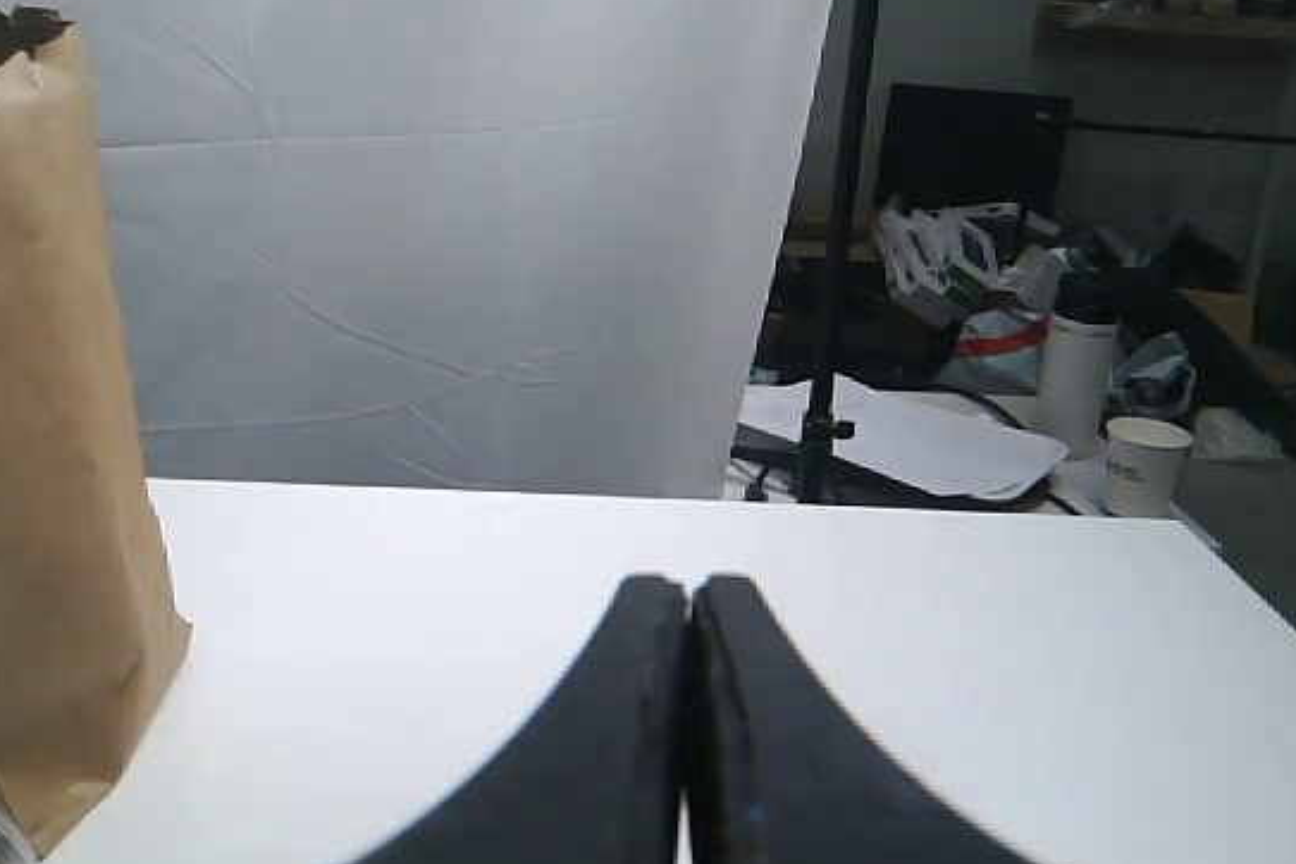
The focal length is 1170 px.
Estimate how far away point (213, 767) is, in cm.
44.4
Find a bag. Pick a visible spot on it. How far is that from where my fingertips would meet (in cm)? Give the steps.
Where the fingertips would meet: pixel (686, 720), depth ≈ 12.0 cm
Bag: pixel (5, 414), depth ≈ 34.4 cm
Ahead = object depth − fingertip depth = 34.4 − 12.0 = 22.4 cm
Right of the fingertips ≈ -19.4 cm
Down from the fingertips ≈ -2.7 cm
Distance = √(ahead² + right² + down²) = √(22.4² + (-19.4)² + (-2.7)²) = 29.8 cm
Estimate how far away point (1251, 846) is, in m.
0.447
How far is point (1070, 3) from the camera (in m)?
3.293
